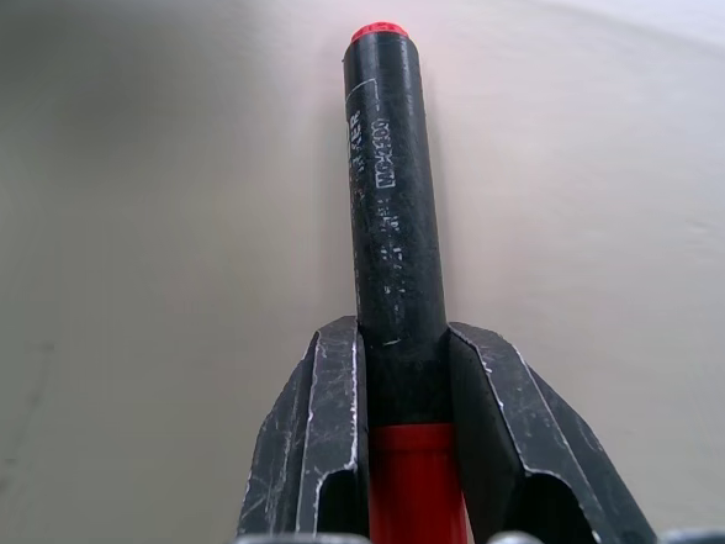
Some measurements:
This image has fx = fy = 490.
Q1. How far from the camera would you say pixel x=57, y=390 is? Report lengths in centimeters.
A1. Around 9.7 centimeters

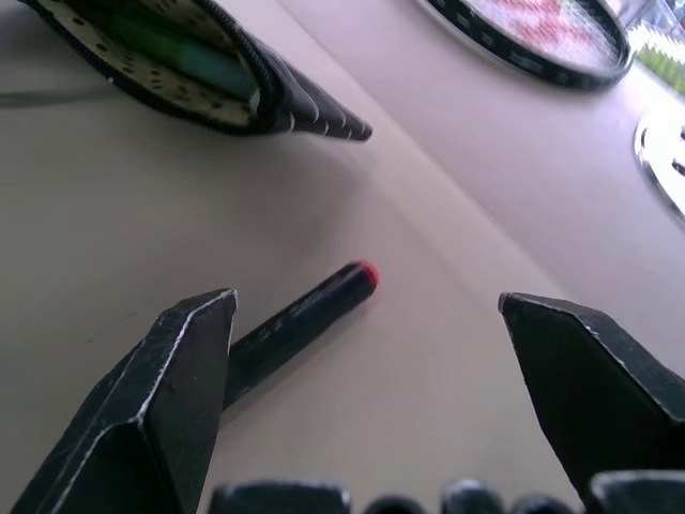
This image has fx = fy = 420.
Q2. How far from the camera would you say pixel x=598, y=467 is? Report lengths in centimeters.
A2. Around 6.7 centimeters

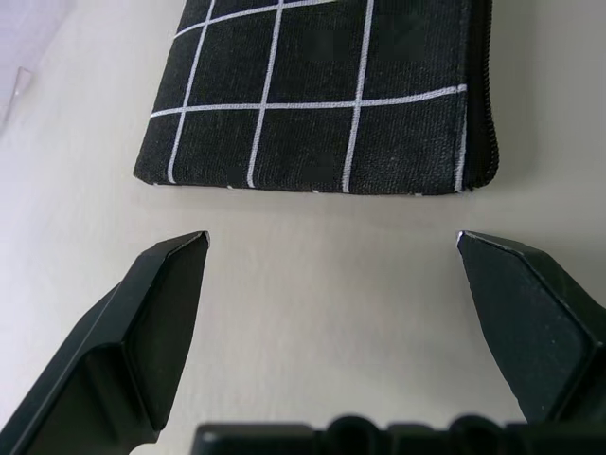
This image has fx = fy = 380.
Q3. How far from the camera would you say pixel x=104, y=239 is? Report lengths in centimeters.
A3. Around 17.3 centimeters

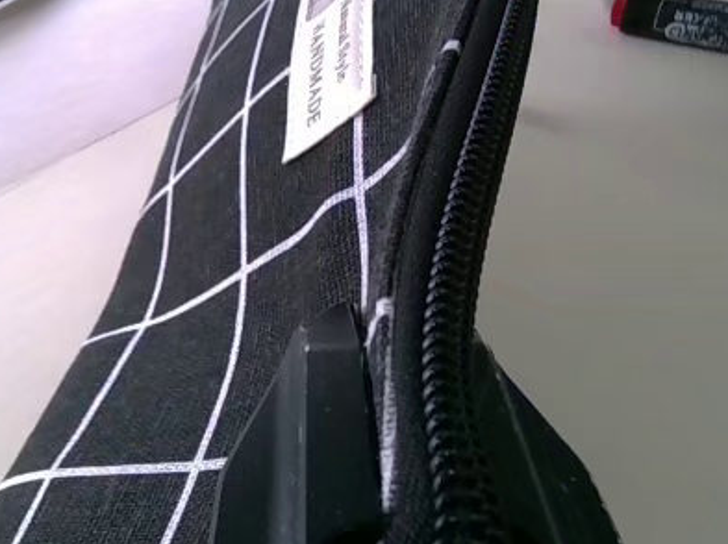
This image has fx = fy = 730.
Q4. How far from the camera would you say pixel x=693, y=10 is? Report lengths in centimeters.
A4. Around 28.1 centimeters

